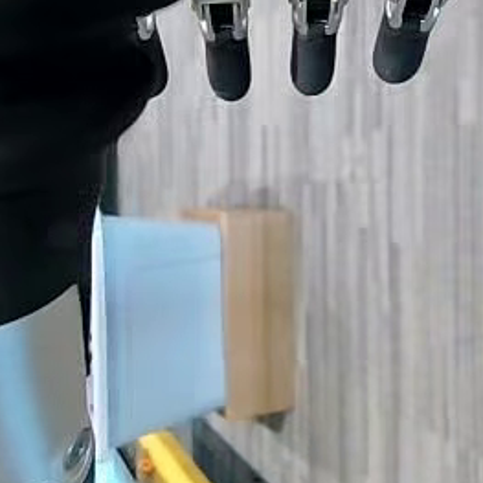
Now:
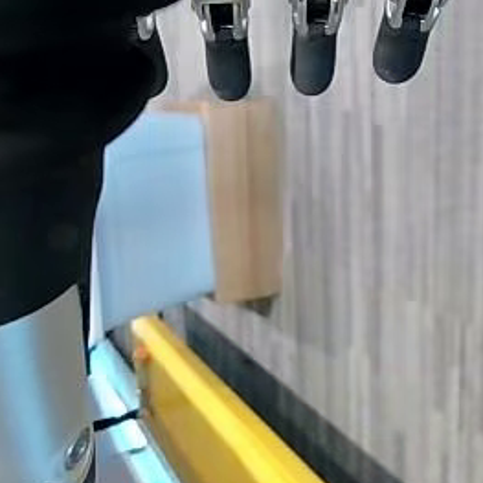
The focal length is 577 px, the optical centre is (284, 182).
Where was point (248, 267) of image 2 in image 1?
[260, 378]
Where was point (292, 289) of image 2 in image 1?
[306, 405]
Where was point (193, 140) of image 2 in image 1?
[210, 250]
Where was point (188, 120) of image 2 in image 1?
[205, 229]
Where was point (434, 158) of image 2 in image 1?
[453, 284]
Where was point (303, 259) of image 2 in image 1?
[318, 375]
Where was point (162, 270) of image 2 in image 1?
[172, 384]
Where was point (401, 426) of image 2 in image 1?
out of view
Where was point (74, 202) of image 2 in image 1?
on the gripper
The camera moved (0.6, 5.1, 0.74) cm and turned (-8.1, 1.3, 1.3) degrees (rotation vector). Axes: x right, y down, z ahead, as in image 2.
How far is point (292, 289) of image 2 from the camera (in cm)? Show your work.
In image 1: (306, 405)
Lens distortion: small
Without the rotation = (306, 405) rotated by (8.1, -1.3, -1.3) degrees = (296, 315)
Disparity in y = 315 - 289 = 26 px
Pixels from centre = 315 - 182 = 133 px
Depth = (focal length × move down - pixels from centre × move ahead) / disparity = (577 × 5.1 - 133 × 0.74) / 26 = (2942.7 - 98.42) / 26 = 2844.28 / 26 = 109.4 cm
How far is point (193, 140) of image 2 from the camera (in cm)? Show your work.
In image 1: (210, 250)
Lens distortion: small
Without the rotation = (210, 250) rotated by (8.1, -1.3, -1.3) degrees = (198, 170)
Disparity in y = 170 - 140 = 30 px
Pixels from centre = 170 - 182 = -12 px
Depth = (focal length × move down - pixels from centre × move ahead) / disparity = (577 × 5.1 - (-12) × 0.74) / 30 = (2942.7 - (-8.88)) / 30 = 2951.58 / 30 = 98.4 cm
